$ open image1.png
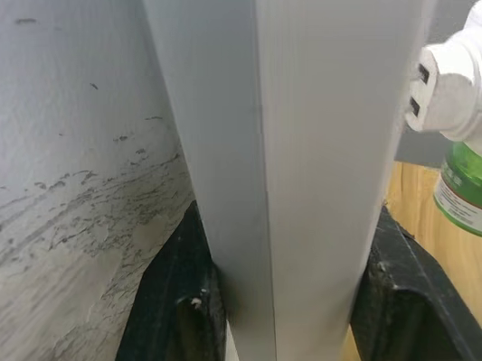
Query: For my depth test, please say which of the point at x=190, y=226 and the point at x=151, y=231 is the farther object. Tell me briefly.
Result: That would be the point at x=151, y=231.
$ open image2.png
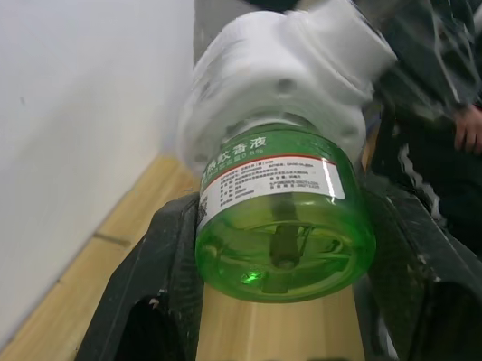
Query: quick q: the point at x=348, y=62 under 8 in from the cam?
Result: Yes.
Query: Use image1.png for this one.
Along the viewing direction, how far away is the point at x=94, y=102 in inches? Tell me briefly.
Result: The depth is 2.8 in.
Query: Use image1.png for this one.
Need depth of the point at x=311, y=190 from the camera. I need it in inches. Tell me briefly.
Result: It's about 2.2 in away.
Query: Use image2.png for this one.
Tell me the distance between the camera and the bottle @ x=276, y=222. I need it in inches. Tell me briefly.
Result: Roughly 2.8 in from the viewpoint.
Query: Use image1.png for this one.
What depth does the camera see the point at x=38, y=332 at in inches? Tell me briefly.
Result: It's 3.0 in away.
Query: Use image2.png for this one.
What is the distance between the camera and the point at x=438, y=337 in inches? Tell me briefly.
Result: About 2.5 in.
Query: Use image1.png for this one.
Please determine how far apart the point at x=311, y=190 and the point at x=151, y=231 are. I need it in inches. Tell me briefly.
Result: Best guess: 2.2 in.
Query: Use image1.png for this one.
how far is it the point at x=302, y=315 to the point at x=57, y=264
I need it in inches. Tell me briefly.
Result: Around 2.1 in.
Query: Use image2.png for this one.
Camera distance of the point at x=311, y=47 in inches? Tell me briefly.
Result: The depth is 3.5 in.
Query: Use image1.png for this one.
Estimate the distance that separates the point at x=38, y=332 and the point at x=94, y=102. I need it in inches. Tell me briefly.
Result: My estimate is 2.0 in.
